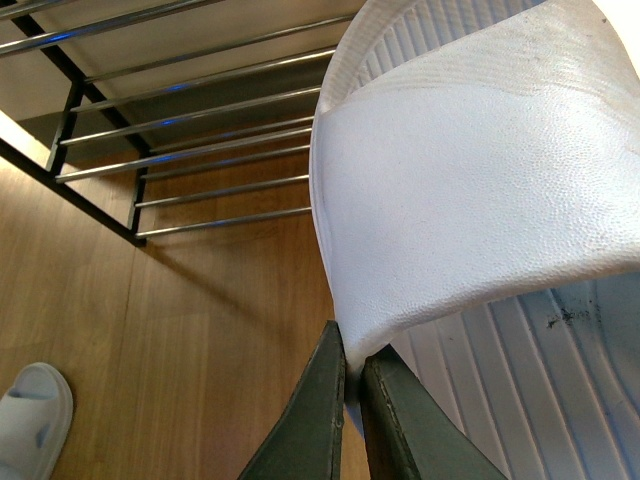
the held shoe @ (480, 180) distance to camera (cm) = 7.7
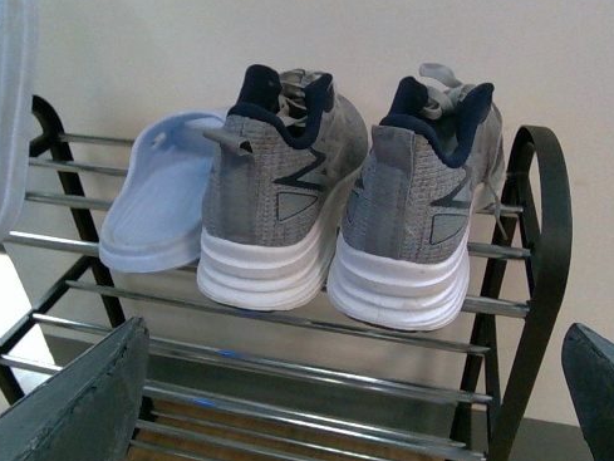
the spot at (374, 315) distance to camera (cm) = 28.6
